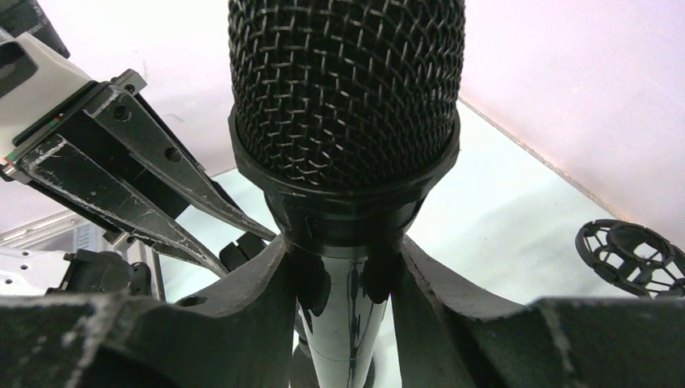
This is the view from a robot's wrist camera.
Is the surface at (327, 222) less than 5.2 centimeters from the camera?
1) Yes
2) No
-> 2)
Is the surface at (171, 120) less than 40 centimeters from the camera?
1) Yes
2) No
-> 2)
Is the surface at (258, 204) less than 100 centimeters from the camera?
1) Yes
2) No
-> 1)
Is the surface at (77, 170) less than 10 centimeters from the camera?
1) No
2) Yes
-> 1)
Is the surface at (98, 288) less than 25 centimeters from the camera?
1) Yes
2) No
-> 2)
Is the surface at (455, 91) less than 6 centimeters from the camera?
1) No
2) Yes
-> 1)
